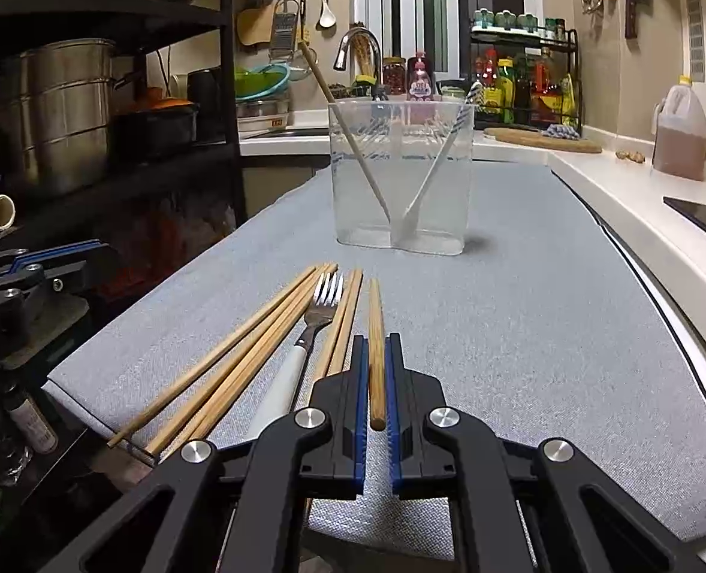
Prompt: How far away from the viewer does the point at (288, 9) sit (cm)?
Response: 120.9

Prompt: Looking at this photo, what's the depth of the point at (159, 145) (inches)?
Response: 29.8

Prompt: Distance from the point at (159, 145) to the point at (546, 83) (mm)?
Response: 1197

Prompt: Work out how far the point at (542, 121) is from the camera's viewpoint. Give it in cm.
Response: 103.5

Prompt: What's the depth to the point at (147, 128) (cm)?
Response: 71.0

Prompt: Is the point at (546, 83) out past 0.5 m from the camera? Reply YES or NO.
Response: YES

